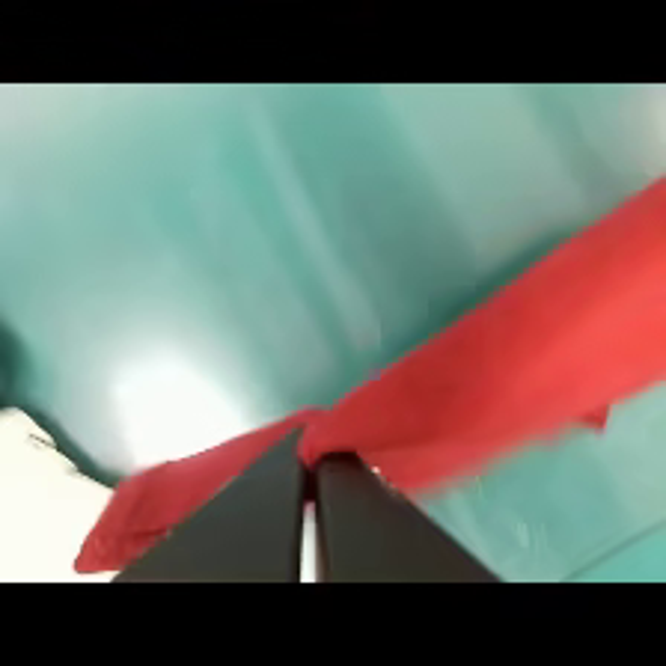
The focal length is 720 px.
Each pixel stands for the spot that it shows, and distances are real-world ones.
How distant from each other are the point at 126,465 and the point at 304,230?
22.2cm

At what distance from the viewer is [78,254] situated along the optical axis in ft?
1.797

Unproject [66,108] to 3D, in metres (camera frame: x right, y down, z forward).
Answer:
(-0.192, -0.186, 0.564)

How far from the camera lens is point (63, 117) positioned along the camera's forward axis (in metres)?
0.563

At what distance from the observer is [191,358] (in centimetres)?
53.3

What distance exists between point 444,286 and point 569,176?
0.440 ft

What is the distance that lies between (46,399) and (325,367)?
0.680 feet

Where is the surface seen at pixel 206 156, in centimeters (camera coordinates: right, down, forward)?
(-8.1, -14.8, 56.1)

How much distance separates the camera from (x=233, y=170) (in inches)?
22.18

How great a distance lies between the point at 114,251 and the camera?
54.9 centimetres

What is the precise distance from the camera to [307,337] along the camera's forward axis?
1.764ft

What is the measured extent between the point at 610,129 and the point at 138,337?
404 millimetres

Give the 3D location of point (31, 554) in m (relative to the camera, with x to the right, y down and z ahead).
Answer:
(-0.178, 0.134, 0.454)

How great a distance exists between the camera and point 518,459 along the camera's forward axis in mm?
532

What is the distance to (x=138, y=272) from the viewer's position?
546 millimetres

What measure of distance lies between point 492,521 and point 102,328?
324 mm

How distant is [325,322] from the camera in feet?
1.771

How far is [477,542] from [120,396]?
0.284m
